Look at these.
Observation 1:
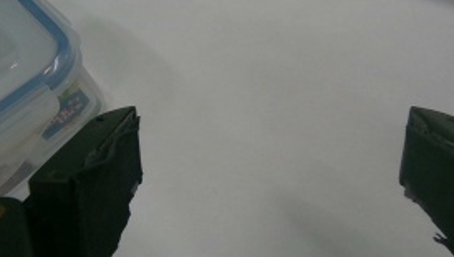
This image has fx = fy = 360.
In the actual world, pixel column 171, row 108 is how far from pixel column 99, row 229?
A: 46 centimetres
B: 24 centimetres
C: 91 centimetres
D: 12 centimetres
D
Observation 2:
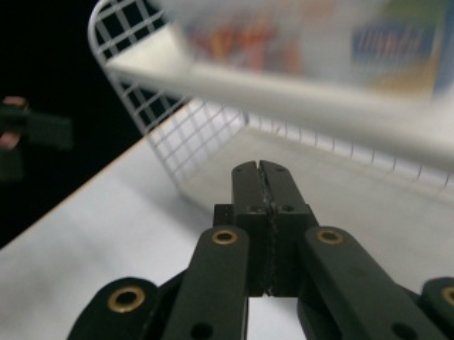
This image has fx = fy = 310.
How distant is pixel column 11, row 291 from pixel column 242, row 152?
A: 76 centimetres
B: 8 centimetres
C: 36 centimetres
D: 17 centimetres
C
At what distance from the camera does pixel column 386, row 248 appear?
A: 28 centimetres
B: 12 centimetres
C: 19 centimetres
A
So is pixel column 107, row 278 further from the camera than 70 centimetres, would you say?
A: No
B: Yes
A
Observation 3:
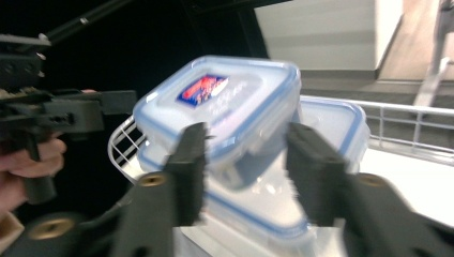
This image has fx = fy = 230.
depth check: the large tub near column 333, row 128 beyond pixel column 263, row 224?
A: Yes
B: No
A
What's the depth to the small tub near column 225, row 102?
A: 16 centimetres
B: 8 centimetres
A
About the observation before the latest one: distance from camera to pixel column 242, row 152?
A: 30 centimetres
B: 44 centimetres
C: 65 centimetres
B
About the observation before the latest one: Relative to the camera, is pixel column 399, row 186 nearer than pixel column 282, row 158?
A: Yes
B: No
A
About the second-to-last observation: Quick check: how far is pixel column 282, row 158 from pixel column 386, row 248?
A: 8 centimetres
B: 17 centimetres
B
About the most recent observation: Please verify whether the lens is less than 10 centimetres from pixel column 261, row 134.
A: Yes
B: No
B
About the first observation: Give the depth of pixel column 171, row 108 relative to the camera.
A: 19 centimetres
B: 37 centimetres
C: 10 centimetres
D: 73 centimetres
A
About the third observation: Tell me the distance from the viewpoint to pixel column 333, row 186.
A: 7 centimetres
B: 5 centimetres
A
